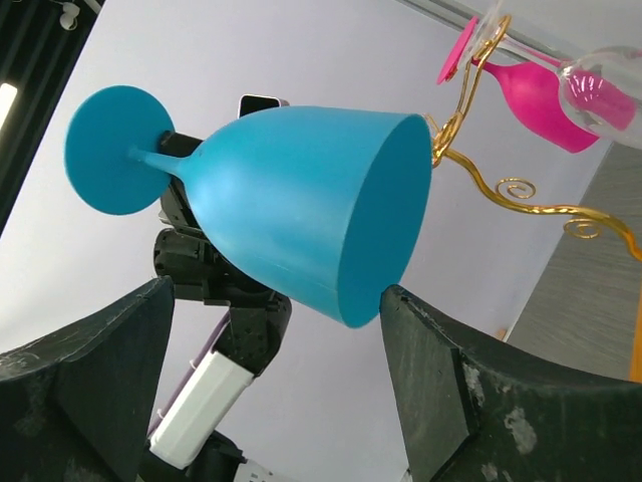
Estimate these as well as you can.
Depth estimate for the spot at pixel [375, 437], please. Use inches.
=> 33.6
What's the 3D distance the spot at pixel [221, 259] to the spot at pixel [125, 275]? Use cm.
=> 48.4
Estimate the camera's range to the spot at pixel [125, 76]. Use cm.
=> 77.8
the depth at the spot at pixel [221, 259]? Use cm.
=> 41.1
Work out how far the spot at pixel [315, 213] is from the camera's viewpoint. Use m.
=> 0.138
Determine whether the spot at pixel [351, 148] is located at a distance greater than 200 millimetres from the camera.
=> Nope.
